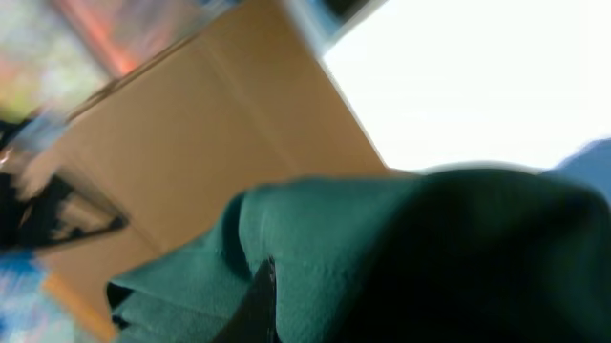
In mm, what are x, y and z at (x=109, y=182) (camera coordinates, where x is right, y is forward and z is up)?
(-450, 716, -29)

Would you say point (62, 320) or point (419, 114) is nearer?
point (419, 114)

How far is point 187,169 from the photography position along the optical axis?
2.470 ft

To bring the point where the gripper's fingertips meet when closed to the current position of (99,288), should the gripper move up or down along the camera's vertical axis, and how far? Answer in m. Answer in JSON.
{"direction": "down", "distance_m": 0.247}

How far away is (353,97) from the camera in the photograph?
76.7cm

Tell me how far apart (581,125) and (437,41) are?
0.200 m

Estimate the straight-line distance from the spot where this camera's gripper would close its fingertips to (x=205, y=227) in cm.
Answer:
73.1

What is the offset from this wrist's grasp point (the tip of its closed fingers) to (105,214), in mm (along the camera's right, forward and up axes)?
(-183, 191, -7)

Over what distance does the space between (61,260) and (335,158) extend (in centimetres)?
69.8

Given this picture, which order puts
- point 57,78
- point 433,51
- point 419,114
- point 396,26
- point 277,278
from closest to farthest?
point 277,278 < point 433,51 < point 396,26 < point 419,114 < point 57,78

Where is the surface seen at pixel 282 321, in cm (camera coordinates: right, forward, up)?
(-0.4, 6.0, -3.0)

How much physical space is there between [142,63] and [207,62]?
5.83 inches

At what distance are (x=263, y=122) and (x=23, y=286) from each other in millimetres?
653

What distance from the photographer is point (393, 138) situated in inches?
28.37

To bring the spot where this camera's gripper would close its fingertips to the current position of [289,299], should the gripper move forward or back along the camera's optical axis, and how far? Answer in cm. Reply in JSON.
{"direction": "back", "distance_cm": 2.8}

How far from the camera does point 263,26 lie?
0.761 m

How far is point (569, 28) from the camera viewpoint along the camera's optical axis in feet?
0.941

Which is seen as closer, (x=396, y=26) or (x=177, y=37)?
(x=396, y=26)

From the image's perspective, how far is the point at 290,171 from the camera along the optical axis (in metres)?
0.810

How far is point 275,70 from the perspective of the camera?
778mm

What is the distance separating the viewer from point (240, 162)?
779 mm

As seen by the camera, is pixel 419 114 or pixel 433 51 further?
pixel 419 114

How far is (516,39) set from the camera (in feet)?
1.097

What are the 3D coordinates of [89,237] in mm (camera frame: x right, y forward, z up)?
(-189, 271, -60)

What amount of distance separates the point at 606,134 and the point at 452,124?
21.0 cm

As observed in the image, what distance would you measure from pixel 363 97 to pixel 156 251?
2.042 ft

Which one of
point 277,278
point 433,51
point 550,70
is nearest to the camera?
point 277,278
